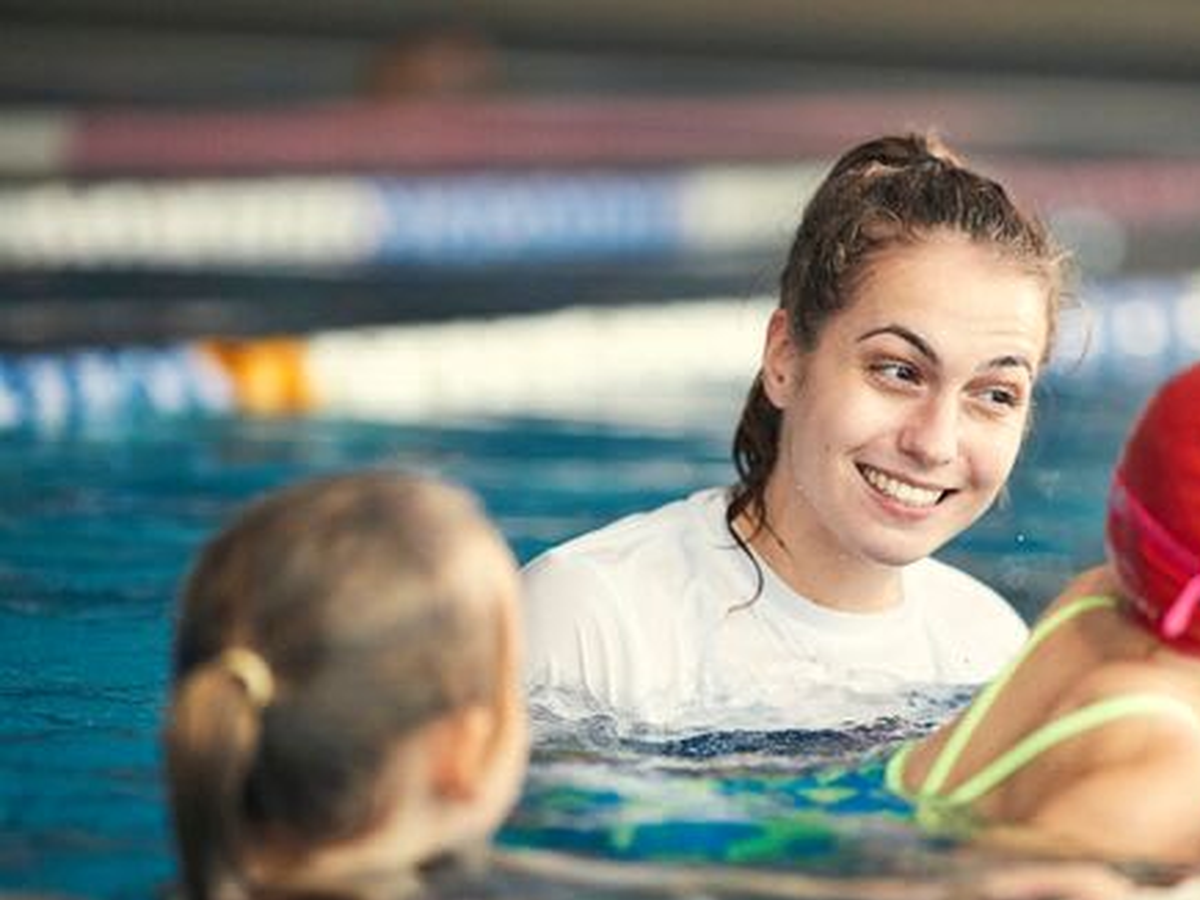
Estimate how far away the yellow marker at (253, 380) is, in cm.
1394.1
